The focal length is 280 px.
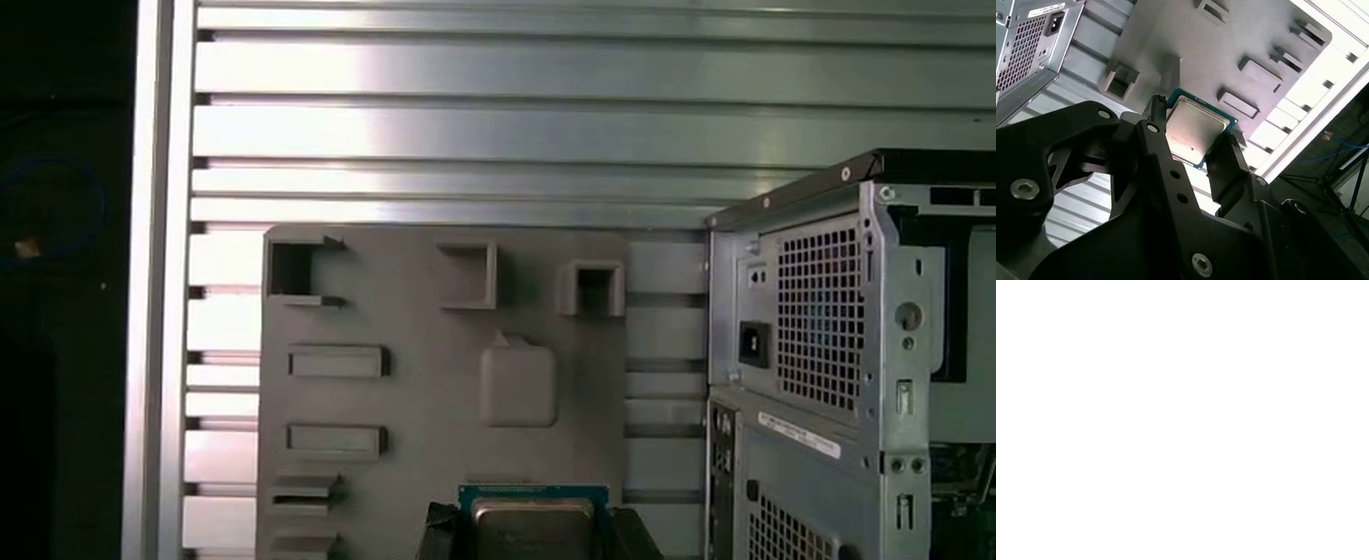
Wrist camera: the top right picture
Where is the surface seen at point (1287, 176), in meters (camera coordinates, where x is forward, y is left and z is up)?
(1.435, -0.534, -0.186)

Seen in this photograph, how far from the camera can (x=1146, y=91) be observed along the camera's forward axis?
0.36 m

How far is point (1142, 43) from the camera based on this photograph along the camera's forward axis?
33.4 cm

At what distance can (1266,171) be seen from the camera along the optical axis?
0.45m

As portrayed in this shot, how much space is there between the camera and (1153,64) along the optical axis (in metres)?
0.35

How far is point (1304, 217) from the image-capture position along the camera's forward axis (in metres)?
0.11

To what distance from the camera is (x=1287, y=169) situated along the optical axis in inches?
58.69

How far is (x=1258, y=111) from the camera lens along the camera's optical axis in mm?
372

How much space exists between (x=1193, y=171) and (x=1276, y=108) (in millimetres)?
155

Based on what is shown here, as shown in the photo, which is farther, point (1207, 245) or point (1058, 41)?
point (1058, 41)

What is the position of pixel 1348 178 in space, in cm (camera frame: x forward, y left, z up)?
(134.7, -79.2, -18.7)

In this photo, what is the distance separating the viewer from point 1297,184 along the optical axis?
57.82 inches

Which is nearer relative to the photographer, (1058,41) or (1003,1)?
(1003,1)

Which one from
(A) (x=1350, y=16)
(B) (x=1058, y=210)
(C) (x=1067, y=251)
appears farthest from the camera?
(B) (x=1058, y=210)

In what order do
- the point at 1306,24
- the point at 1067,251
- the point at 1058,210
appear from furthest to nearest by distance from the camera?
the point at 1058,210 → the point at 1306,24 → the point at 1067,251

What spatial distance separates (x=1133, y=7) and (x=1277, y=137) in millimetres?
263

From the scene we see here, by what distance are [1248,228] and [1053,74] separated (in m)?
0.32

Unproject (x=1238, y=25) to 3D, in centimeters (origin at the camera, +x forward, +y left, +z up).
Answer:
(32.6, -6.5, 13.2)

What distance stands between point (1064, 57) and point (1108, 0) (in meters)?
0.09

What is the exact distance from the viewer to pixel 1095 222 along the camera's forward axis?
19.43 inches

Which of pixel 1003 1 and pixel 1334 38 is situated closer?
pixel 1003 1

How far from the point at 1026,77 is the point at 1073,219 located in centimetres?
29.3

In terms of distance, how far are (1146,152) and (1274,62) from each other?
0.980 ft
